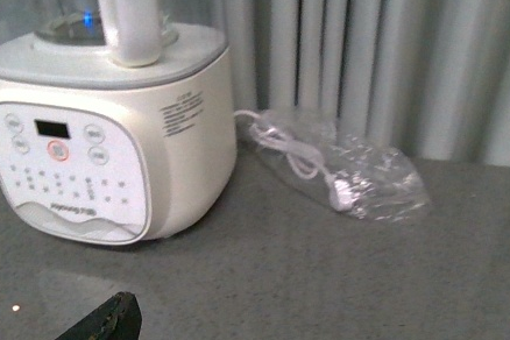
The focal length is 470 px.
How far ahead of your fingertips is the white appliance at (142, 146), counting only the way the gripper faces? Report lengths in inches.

approx. 10.4 inches

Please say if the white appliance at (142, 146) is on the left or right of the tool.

left

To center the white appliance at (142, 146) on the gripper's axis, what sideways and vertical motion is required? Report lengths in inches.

4.7 inches to the left / 2.9 inches down

